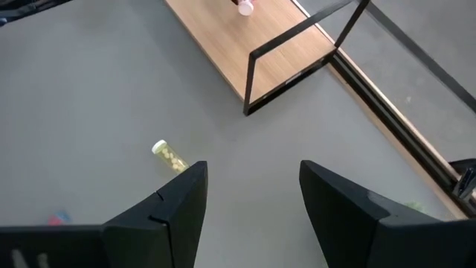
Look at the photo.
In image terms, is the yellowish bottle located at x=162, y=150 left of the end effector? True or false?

true

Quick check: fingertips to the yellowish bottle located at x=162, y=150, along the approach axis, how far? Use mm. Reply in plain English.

Around 268 mm forward.

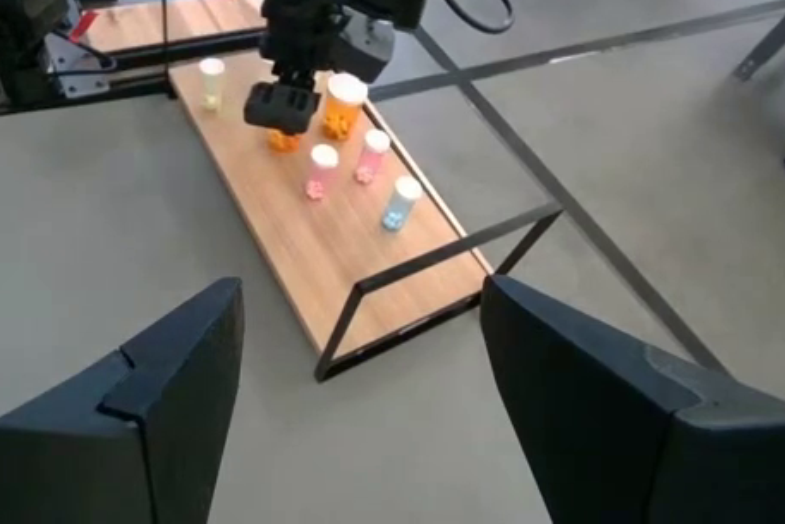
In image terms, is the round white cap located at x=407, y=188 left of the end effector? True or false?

false

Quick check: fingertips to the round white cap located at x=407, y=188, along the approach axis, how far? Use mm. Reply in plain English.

Around 420 mm forward.

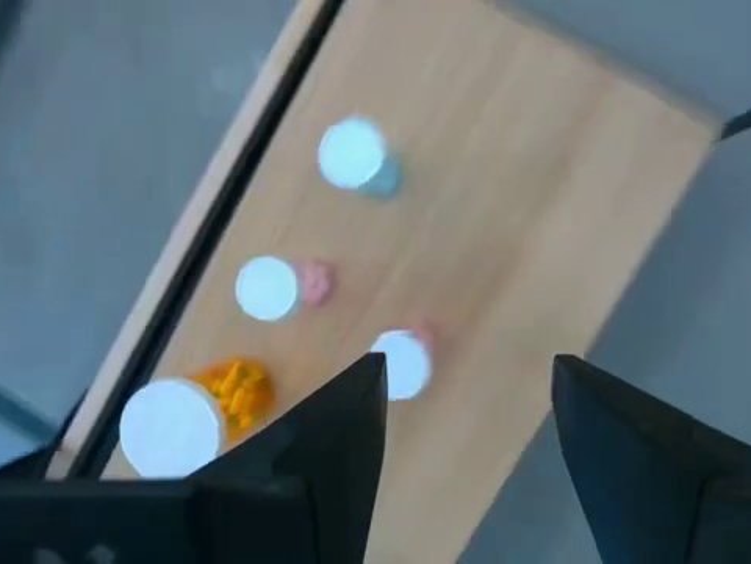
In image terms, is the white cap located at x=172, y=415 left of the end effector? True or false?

true

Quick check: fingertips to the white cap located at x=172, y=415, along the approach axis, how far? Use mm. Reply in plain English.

Around 81 mm forward.

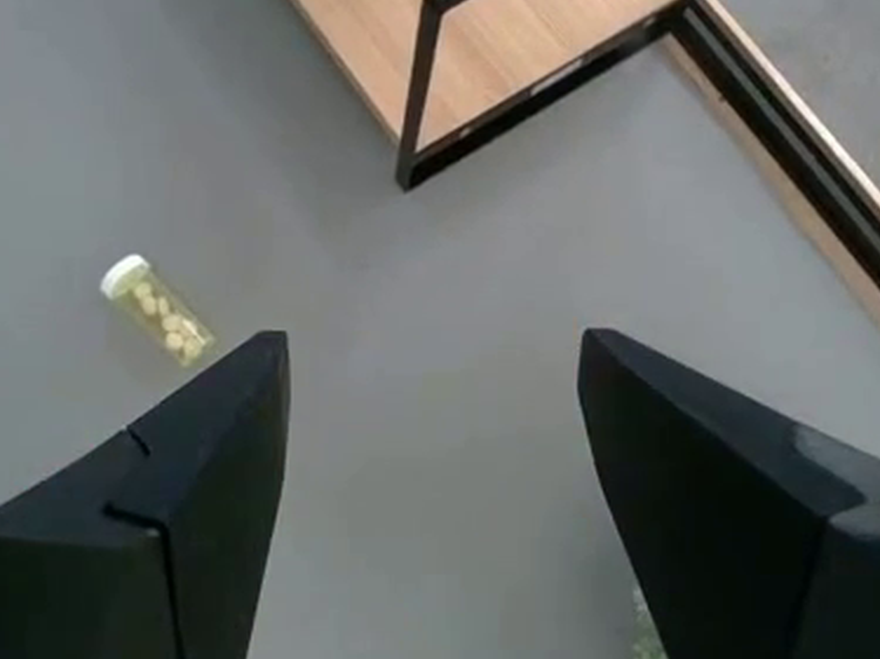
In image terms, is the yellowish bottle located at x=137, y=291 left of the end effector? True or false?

true

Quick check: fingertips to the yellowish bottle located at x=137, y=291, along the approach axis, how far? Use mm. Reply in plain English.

Around 269 mm forward.

